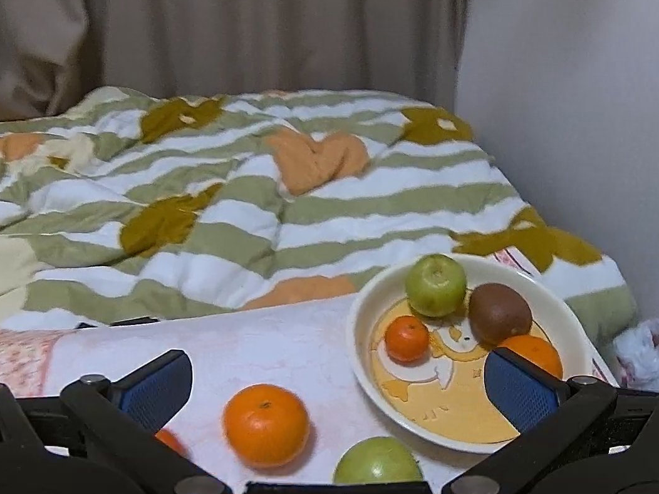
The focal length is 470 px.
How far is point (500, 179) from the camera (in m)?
0.922
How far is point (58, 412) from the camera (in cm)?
8.7
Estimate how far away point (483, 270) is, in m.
0.417
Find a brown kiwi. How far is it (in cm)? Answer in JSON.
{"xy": [499, 313], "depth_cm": 35.9}
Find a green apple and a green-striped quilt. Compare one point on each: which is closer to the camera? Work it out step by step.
Green apple: pixel (436, 282), depth ≈ 37.6 cm
Green-striped quilt: pixel (126, 205), depth ≈ 80.4 cm
Compare the depths: 37.6 < 80.4
Closer to the camera: green apple
